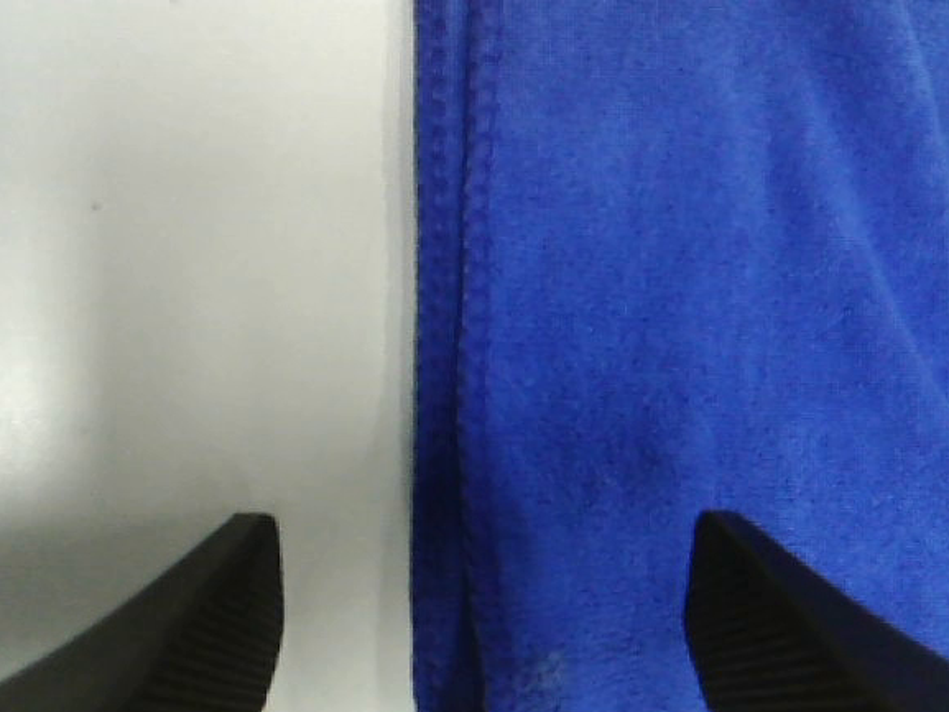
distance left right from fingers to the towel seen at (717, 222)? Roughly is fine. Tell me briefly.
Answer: 4 centimeters right, more or less.
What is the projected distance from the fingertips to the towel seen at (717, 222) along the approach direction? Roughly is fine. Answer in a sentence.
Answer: The towel seen at (717, 222) is 5 centimeters ahead.
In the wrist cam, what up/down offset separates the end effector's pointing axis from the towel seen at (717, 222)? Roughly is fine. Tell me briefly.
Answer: Target offset 4 centimeters up.
